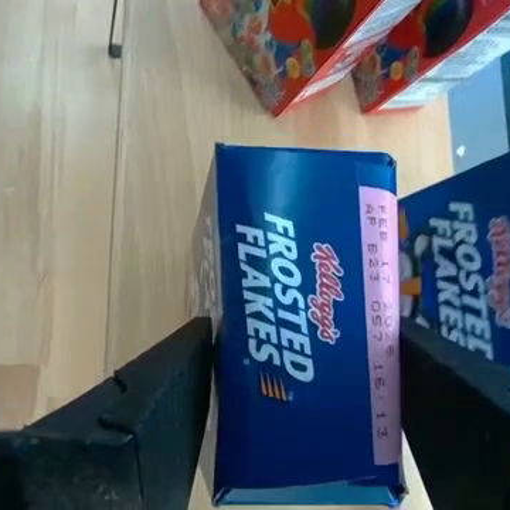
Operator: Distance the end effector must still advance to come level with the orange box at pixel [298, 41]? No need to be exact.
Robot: Still 12 cm.
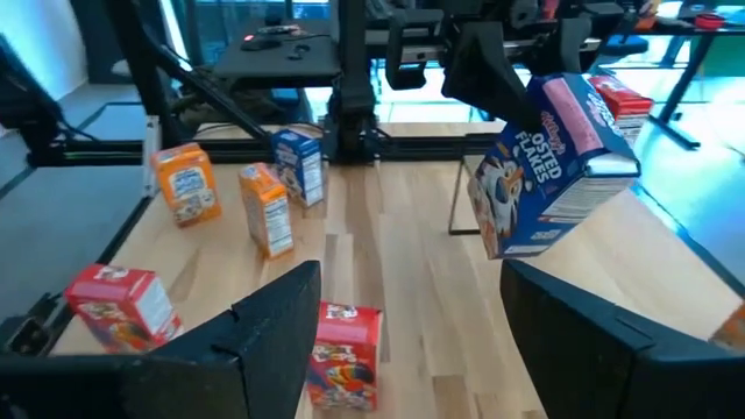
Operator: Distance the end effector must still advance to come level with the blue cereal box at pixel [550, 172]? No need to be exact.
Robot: Still 12 cm.
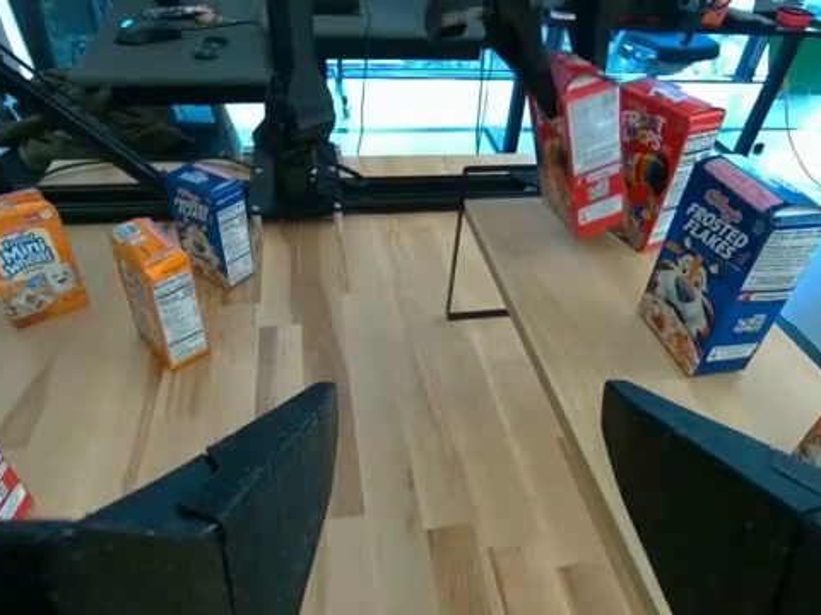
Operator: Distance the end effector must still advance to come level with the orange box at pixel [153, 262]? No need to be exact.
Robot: Still 35 cm.
